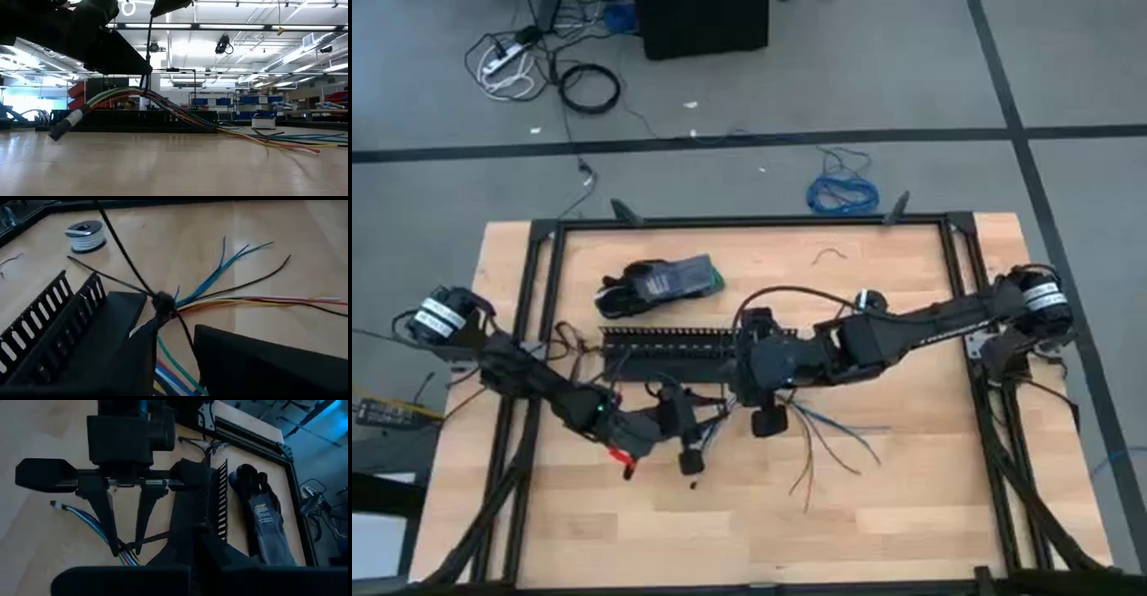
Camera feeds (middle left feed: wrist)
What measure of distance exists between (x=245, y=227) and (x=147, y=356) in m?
0.39

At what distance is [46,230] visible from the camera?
0.52 meters

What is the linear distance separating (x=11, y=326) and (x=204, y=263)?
0.25 meters

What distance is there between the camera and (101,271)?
0.36 metres

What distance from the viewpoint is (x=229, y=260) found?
34.0 centimetres

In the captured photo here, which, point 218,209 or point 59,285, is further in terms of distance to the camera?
point 218,209

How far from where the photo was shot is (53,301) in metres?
0.26

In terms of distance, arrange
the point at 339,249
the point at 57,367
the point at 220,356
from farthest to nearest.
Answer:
the point at 339,249
the point at 57,367
the point at 220,356

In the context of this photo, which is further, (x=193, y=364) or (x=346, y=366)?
(x=193, y=364)

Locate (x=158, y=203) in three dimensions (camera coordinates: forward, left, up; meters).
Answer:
(0.546, 0.036, 0.217)

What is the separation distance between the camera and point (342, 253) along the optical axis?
0.33 meters

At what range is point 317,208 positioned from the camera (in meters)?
0.44

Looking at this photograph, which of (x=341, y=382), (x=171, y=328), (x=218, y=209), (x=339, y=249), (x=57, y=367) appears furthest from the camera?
(x=218, y=209)

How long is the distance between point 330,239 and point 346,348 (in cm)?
20.6

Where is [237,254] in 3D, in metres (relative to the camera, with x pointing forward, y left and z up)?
(0.350, -0.090, 0.062)

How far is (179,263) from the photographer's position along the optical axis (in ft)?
1.15

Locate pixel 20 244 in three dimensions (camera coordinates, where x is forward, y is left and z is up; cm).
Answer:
(47.1, 32.1, 11.1)

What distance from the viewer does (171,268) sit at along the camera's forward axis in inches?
13.45

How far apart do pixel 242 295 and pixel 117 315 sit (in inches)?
5.69

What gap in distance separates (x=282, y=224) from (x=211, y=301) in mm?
225

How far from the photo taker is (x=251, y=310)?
26.2 centimetres

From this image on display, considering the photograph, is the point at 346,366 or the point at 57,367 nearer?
the point at 346,366

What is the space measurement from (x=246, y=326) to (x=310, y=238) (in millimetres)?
210
